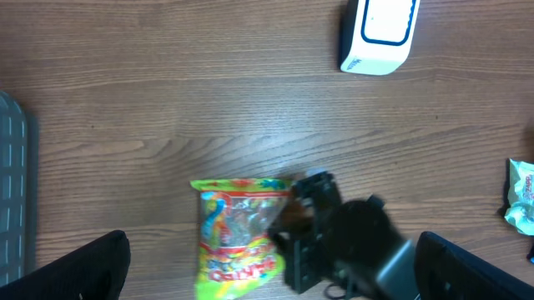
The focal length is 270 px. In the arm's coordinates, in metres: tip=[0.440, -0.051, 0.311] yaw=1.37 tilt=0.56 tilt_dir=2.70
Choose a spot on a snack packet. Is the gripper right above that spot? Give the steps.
Snack packet: at (244, 202)
Where the gripper would land: (237, 191)
Error right in the picture ≈ 0.009 m
Error up in the picture ≈ -0.016 m
Picture right, in the arm's axes = (cos(yaw), sin(yaw)) = (cos(1.37), sin(1.37)) = (0.199, 0.980)
Picture up, in the arm's axes = (-sin(yaw), cos(yaw)) = (-0.980, 0.199)
Move = error right × picture right + error up × picture up = 0.009 × (0.199, 0.980) + (-0.016) × (-0.980, 0.199) = (0.017, 0.006) m
Goal = tip + move = (0.440, -0.051) + (0.017, 0.006) = (0.457, -0.045) m
Distance to move = √(0.017² + 0.006²) = 0.018 m
Lined up (within 0.02 m)? 0.018 < 0.02, so yes
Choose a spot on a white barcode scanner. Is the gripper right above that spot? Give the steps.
White barcode scanner: at (379, 20)
Where the gripper would land: (237, 191)
Error right in the picture ≈ 0.189 m
Error up in the picture ≈ 0.240 m
Picture right, in the arm's axes = (cos(yaw), sin(yaw)) = (cos(1.37), sin(1.37)) = (0.199, 0.980)
Picture up, in the arm's axes = (-sin(yaw), cos(yaw)) = (-0.980, 0.199)
Move = error right × picture right + error up × picture up = 0.189 × (0.199, 0.980) + 0.240 × (-0.980, 0.199) = (-0.198, 0.233) m
Goal = tip + move = (0.440, -0.051) + (-0.198, 0.233) = (0.242, 0.182) m
Distance to move = √((-0.198)² + 0.233²) = 0.306 m
Lined up (within 0.02 m)? 0.306 ≥ 0.02, so no
